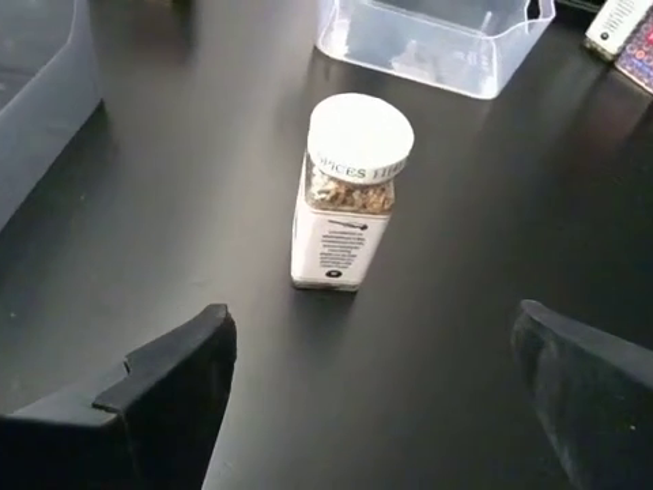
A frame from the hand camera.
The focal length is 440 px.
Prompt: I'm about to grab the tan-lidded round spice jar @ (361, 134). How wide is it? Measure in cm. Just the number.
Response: 4.5

